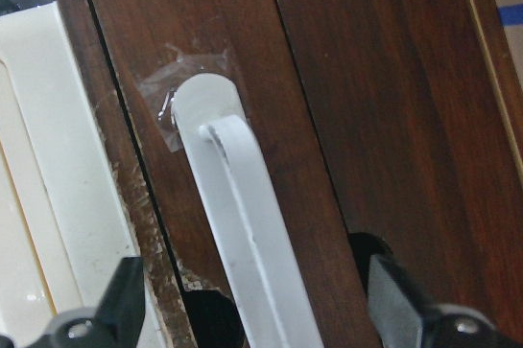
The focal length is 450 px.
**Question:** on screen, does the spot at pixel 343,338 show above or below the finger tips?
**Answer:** below

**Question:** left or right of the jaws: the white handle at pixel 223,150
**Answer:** left

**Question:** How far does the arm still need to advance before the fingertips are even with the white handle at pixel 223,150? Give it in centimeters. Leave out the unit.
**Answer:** 1.4

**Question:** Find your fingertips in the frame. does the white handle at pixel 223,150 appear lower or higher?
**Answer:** higher

